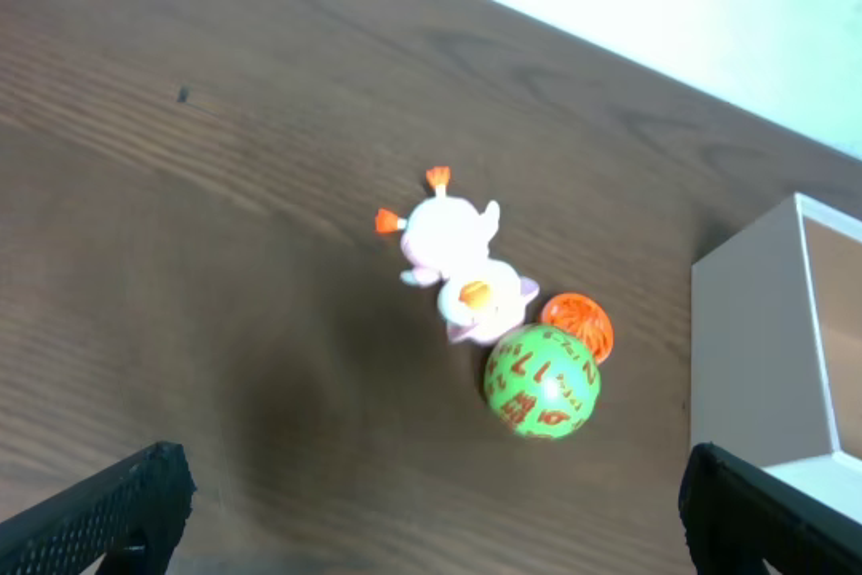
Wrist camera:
claw tip to the green numbered ball distance (cm): 18.9
